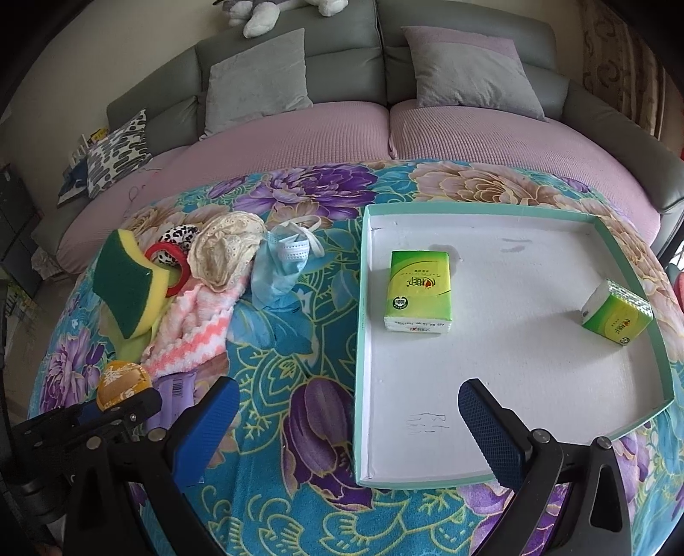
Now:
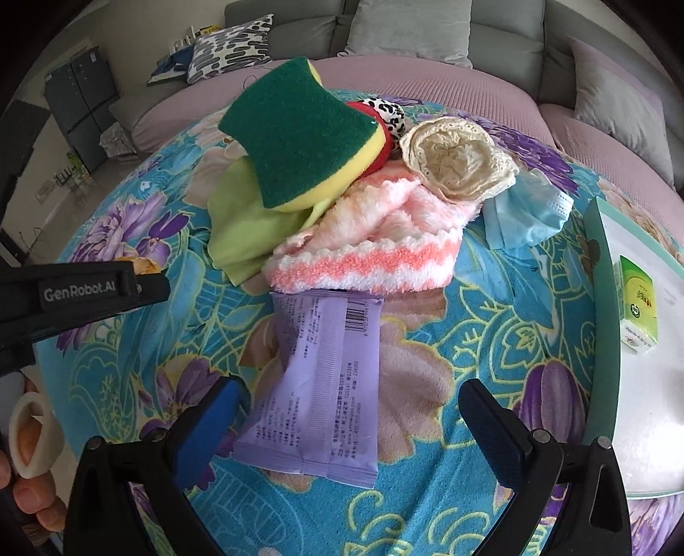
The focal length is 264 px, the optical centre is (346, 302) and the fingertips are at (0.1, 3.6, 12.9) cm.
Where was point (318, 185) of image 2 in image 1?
[140, 320]
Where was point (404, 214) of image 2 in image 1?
[190, 316]
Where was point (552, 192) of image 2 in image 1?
[283, 247]
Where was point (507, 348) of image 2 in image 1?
[272, 380]
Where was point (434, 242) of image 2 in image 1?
[199, 331]
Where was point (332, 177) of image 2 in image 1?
[145, 313]
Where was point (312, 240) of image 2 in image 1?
[154, 349]
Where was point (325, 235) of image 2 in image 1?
[157, 345]
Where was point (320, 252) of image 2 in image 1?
[152, 357]
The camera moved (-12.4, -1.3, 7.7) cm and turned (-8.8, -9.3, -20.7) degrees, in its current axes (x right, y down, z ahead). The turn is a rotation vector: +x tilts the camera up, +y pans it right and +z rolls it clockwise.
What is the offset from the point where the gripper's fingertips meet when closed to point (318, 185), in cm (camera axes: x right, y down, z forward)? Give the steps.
Same point in image 1: (140, 320)
Lens distortion: too large to triangulate
Estimated depth ~ 12.2 cm
Right of the camera ~ -1.4 cm
Down from the camera ~ -5.8 cm
Offset = (right, down, depth) - fingertips = (-1.4, -5.8, 12.2) - (0.1, 3.6, 12.9) = (-1.5, -9.4, -0.7) cm
Would the fingertips close on that exact spot? no
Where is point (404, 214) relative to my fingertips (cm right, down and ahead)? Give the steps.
Same point in image 1: (190, 316)
Lens distortion: too large to triangulate
Estimated depth ~ 13.8 cm
Right of the camera ~ 3.2 cm
Down from the camera ~ -4.8 cm
Offset = (right, down, depth) - fingertips = (3.2, -4.8, 13.8) - (0.1, 3.6, 12.9) = (3.1, -8.4, 0.9) cm
Would the fingertips close on that exact spot? no
